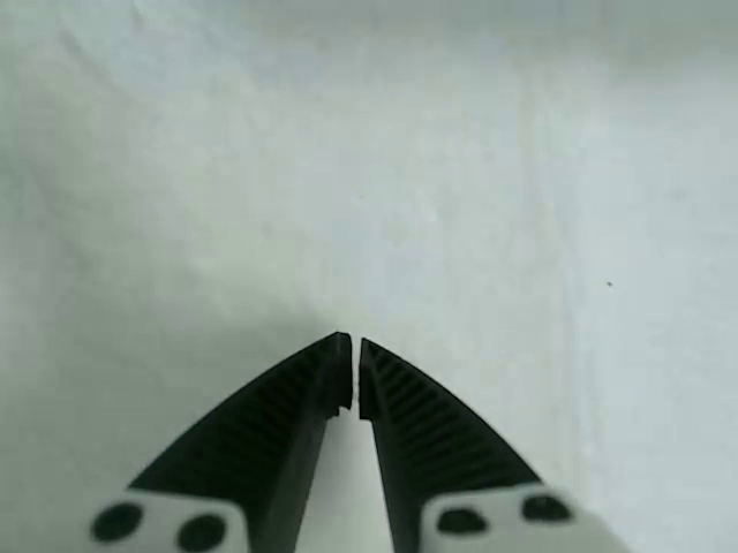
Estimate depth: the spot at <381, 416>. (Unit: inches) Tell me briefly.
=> From where the picture was taken, the spot at <381, 416> is about 4.0 in away.
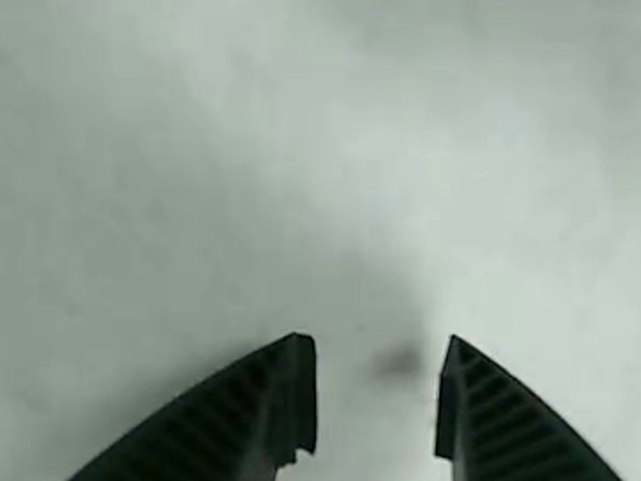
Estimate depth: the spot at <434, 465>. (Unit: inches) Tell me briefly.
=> From where the picture was taken, the spot at <434, 465> is about 5.2 in away.
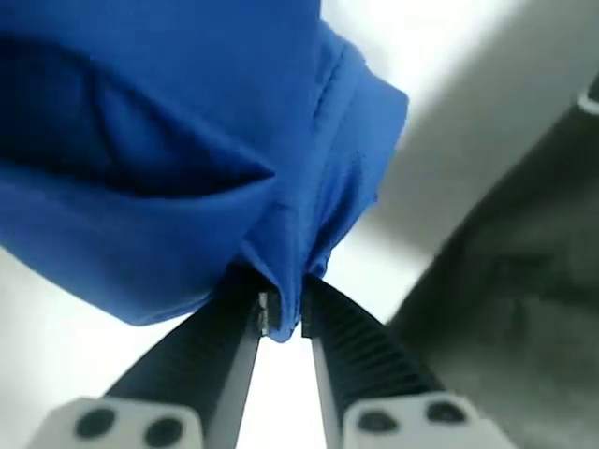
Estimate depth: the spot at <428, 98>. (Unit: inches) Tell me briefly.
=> From where the picture was taken, the spot at <428, 98> is about 5.5 in away.
